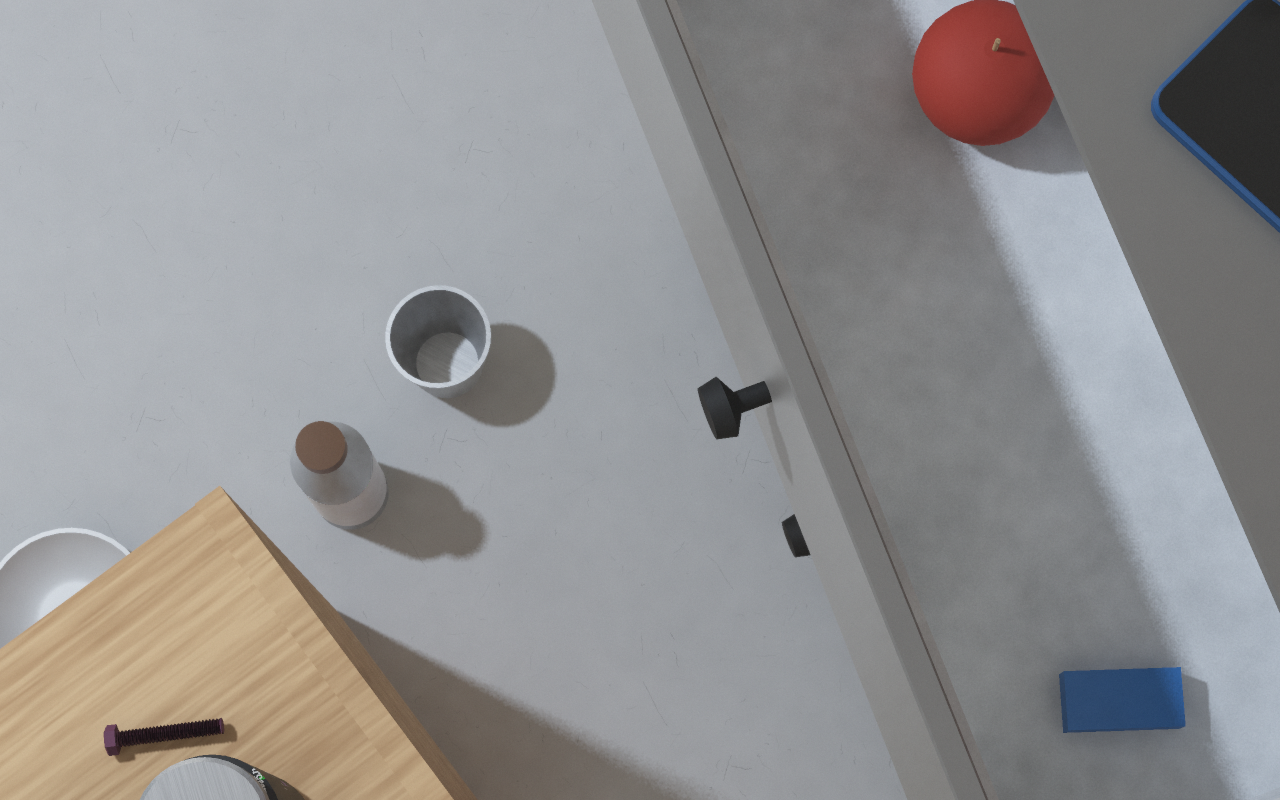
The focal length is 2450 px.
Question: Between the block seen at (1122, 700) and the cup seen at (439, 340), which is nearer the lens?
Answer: the block

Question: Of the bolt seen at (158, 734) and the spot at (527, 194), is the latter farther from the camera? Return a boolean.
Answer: true

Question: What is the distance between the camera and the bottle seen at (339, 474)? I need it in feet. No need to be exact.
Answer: around 5 feet

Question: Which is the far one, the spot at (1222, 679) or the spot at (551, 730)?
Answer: the spot at (551, 730)

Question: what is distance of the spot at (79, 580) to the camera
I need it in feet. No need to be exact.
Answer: around 5 feet

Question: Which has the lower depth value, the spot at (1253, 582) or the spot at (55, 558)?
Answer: the spot at (1253, 582)

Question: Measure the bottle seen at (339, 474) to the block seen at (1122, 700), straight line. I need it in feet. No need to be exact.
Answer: around 2 feet

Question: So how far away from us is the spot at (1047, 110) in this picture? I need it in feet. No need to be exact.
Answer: around 4 feet

